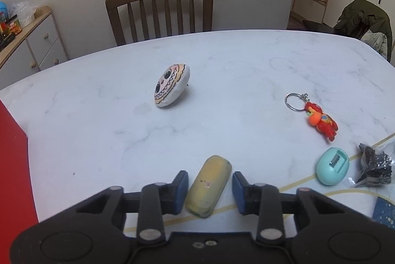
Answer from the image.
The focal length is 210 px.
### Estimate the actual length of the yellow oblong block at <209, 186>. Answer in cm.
5 cm

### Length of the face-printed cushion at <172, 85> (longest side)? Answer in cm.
6 cm

